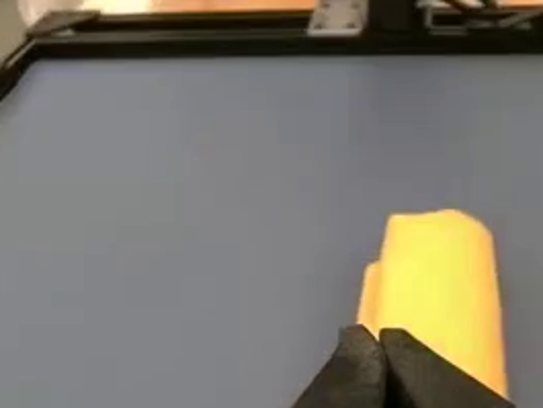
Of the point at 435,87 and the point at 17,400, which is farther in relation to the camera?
the point at 435,87

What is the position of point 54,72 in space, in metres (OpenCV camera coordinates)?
(-0.211, -0.127, 0.680)

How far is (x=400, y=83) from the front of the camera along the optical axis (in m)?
0.582

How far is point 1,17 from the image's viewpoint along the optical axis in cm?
341.7

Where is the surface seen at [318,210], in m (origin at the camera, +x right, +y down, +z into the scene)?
(0.033, 0.005, 0.449)

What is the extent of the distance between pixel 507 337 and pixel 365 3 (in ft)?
1.275

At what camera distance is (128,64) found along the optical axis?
675 millimetres

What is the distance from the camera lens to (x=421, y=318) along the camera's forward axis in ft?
0.972

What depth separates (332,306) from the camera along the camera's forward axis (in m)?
0.373

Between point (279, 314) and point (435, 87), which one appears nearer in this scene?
point (279, 314)

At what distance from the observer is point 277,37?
0.646 metres

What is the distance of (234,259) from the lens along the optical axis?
0.417 meters

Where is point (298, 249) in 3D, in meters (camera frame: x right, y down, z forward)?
(0.018, 0.029, 0.417)

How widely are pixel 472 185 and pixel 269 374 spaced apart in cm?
20.5

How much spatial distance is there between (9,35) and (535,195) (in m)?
3.180

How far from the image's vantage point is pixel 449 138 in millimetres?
503

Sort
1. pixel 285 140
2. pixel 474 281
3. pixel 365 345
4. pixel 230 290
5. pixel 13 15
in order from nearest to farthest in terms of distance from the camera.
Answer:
pixel 365 345 → pixel 474 281 → pixel 230 290 → pixel 285 140 → pixel 13 15

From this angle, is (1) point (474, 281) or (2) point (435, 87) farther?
(2) point (435, 87)

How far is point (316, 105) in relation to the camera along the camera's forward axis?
56.4cm

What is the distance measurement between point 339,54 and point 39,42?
0.305 m

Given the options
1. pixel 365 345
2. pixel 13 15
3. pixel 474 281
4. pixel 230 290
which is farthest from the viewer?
pixel 13 15

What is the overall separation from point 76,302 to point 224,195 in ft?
0.420

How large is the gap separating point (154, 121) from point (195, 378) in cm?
28.7
